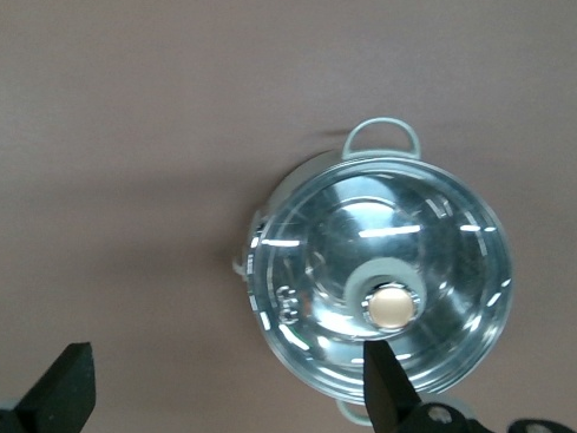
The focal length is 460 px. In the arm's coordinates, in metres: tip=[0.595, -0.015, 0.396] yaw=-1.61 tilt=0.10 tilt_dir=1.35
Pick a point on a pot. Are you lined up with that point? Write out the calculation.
Pot: at (380, 275)
Going straight down, the gripper lands at: (272, 214)
Error right in the image: about 0.095 m
Error up in the image: about -0.043 m
Image right, in the arm's axes = (cos(yaw), sin(yaw)) = (cos(-1.61), sin(-1.61)) = (-0.039, -0.999)
Image up, in the arm's axes = (-sin(yaw), cos(yaw)) = (0.999, -0.039)
Move = error right * image right + error up * image up = 0.095 * (-0.039, -0.999) + (-0.043) * (0.999, -0.039) = (-0.047, -0.093) m
New position = tip + move = (0.595, -0.015) + (-0.047, -0.093) = (0.548, -0.108) m
Distance to move = sqrt((-0.047)^2 + (-0.093)^2) = 0.104 m
Lined up (within 0.02 m)? 0.104 >= 0.02, so no
